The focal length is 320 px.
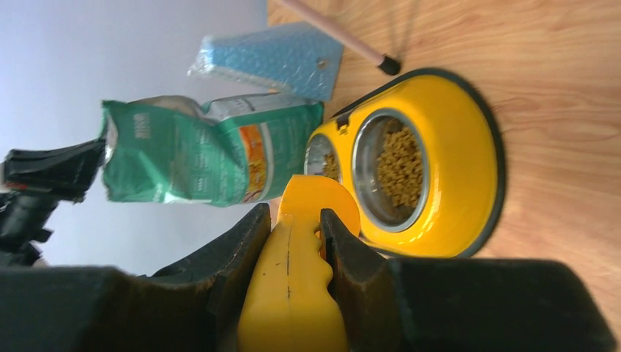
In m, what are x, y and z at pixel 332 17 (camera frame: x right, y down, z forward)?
(0.041, -0.260, 0.521)

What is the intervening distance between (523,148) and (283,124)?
360 millimetres

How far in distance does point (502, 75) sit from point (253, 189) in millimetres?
387

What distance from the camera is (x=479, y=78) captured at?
0.910ft

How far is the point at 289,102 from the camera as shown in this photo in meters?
0.553

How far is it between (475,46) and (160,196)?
453 mm

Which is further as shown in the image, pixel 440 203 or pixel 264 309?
pixel 440 203

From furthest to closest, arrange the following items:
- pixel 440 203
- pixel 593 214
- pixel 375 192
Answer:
pixel 375 192
pixel 440 203
pixel 593 214

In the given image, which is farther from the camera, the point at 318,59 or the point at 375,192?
the point at 318,59

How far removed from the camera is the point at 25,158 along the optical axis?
44.7 centimetres

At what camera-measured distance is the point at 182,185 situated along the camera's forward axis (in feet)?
1.559

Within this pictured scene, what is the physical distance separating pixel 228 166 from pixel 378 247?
25.8 centimetres

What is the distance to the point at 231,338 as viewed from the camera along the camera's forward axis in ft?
0.244

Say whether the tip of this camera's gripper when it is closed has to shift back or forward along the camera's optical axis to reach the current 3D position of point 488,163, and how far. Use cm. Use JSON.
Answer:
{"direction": "forward", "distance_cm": 11.4}

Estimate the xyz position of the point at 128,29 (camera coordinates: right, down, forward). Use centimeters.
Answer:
(-45.1, -36.4, 78.4)

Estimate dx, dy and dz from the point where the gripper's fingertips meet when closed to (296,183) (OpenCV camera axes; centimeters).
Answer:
(0.0, -1.3, 2.7)

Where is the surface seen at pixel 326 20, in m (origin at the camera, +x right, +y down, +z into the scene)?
(0.021, -0.161, 0.330)

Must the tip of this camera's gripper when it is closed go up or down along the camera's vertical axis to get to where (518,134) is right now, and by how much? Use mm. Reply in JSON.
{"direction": "up", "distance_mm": 49}

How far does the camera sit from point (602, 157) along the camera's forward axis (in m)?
0.200

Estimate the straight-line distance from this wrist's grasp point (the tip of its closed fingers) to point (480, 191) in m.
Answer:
0.194

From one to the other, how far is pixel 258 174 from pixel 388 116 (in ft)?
0.818

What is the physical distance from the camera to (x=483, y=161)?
10.40 inches

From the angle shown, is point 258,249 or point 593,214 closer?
point 258,249

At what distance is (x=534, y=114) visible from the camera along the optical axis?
0.774ft

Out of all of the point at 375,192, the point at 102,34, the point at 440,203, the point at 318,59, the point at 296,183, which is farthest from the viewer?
the point at 102,34

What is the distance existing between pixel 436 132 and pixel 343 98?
0.824ft

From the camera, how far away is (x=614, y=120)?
194 millimetres
